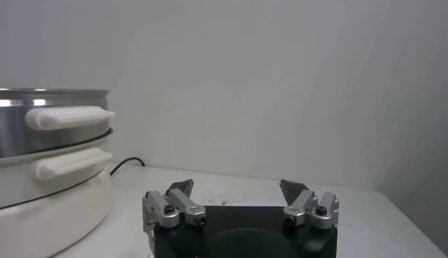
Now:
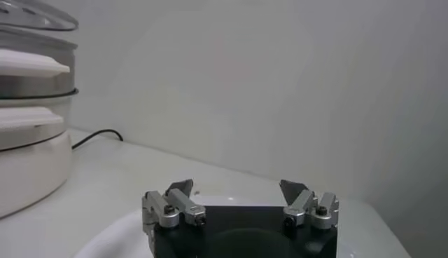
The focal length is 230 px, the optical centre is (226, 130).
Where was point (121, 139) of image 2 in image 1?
[143, 165]
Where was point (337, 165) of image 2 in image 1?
[343, 160]
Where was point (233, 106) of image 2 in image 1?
[242, 121]
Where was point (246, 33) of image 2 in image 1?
[245, 55]
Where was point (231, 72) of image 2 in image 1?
[236, 91]
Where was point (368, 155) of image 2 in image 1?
[369, 147]
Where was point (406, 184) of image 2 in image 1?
[407, 169]
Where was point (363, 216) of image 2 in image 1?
[374, 203]
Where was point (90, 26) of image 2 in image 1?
[103, 67]
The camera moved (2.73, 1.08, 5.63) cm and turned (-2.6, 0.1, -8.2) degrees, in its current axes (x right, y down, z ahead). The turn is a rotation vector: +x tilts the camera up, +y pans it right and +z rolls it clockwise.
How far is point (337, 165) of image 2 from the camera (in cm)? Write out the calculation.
Same point in image 1: (343, 160)
Lens distortion: small
With the camera's turn undone = (343, 160) rotated by (2.6, -0.1, 8.2) degrees = (337, 166)
Parallax in y = 166 - 165 = 1 px, too small to triangulate
Estimated depth: about 49.0 cm
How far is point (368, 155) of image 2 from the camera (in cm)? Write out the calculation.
Same point in image 1: (369, 147)
Lens distortion: small
With the camera's turn undone = (369, 147) rotated by (2.6, -0.1, 8.2) degrees = (365, 157)
Parallax in x = 365 - 368 = -3 px, too small to triangulate
Estimated depth: about 47.1 cm
